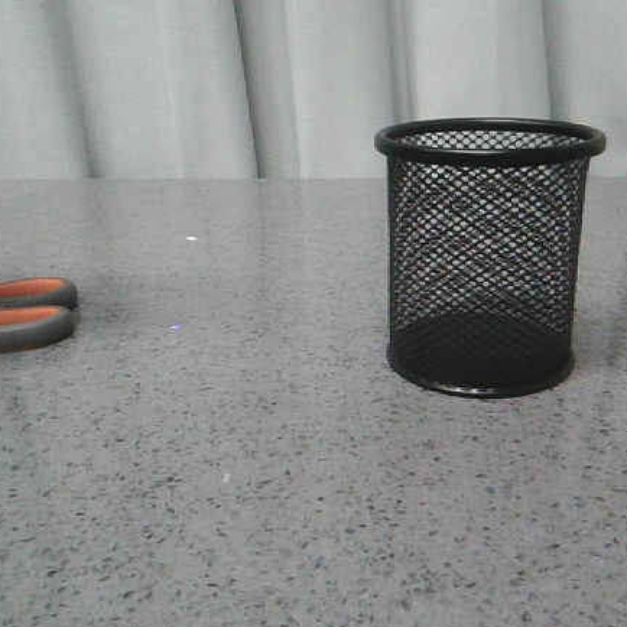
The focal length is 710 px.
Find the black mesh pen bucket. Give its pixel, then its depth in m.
(486, 266), 0.260 m
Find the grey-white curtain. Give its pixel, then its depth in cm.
(52, 88), 64.0 cm
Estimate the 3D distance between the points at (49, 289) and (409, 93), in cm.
43.4
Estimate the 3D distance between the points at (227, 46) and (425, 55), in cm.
17.7
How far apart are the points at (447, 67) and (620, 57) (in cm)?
16.7
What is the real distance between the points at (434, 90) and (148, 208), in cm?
31.0
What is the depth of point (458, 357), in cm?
27.7
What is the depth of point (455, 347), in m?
0.277
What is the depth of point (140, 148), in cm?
69.9
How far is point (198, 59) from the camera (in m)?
0.628
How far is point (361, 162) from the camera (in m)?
0.670
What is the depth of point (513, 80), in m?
0.631
